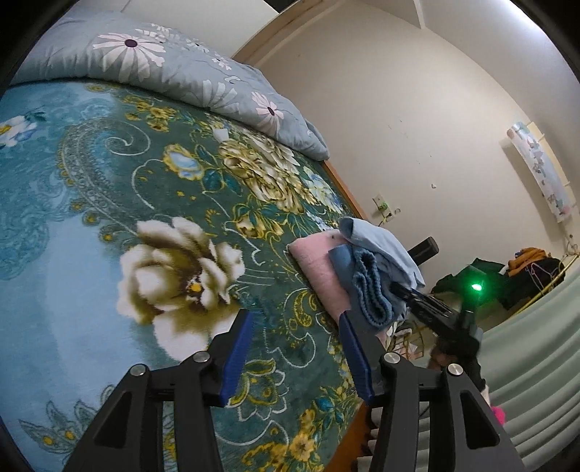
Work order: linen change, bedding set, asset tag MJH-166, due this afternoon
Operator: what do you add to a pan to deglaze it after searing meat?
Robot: A liquid such as wine or stock
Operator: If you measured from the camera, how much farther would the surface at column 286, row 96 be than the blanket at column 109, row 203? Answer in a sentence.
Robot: Along the optical axis, the surface at column 286, row 96 is offset behind the blanket at column 109, row 203 by 79 inches.
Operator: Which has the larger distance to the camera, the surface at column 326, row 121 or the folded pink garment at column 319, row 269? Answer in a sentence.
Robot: Between the surface at column 326, row 121 and the folded pink garment at column 319, row 269, the one lying at greater depth is the surface at column 326, row 121.
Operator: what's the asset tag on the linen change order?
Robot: The asset tag is MJH-166.
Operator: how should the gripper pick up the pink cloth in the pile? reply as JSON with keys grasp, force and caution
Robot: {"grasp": "pinch an exposed fold", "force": "light", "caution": "lift slowly so the cloth next to it isn't dragged along"}
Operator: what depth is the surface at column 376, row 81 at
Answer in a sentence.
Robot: The estimated depth of the surface at column 376, row 81 from the camera is 65 inches.
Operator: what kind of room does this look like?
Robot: It looks like a bedroom.
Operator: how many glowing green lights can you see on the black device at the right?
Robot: There is one glowing green light.
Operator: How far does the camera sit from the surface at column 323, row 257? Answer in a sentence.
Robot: The camera sees the surface at column 323, row 257 at a depth of 14 inches.
